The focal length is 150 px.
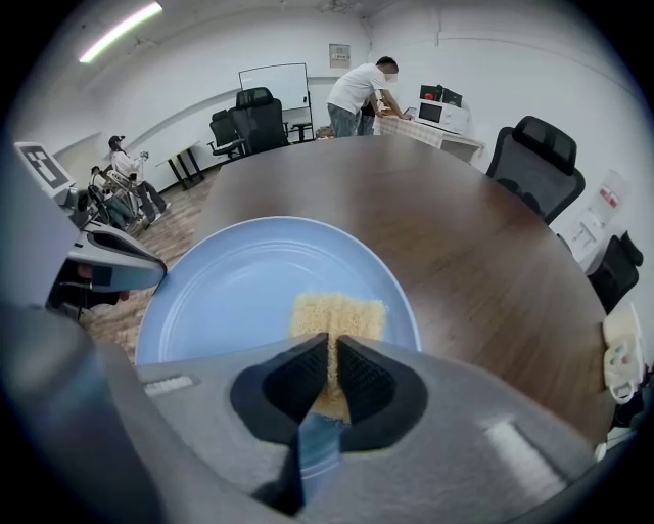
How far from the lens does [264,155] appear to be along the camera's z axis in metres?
0.44

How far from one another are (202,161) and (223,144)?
61.6cm

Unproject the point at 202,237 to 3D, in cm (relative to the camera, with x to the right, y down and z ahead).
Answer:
(-20.8, -3.3, 21.3)

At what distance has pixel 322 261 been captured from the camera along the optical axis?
6.09 inches

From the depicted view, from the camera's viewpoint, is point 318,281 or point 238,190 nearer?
point 318,281

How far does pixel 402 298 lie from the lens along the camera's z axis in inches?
3.89

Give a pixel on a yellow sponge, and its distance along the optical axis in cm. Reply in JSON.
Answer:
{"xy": [336, 313], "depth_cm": 11.7}

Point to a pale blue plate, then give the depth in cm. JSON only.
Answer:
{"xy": [236, 287], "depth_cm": 15.2}

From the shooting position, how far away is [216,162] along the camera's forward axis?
2628 millimetres

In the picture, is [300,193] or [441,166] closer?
[300,193]

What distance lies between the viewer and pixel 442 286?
0.467 ft

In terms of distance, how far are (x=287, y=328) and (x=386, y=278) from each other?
0.09 m

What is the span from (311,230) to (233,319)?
118 mm

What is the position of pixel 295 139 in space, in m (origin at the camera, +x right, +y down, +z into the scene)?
(-0.743, -2.640, 2.930)

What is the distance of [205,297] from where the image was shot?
0.14 meters

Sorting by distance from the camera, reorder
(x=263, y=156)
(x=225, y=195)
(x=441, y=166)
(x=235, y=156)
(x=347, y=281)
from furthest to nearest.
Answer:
(x=235, y=156), (x=263, y=156), (x=441, y=166), (x=225, y=195), (x=347, y=281)

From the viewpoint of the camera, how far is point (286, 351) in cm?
7.5

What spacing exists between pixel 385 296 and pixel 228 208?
30.2 cm

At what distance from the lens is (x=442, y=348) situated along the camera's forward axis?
10.7 centimetres
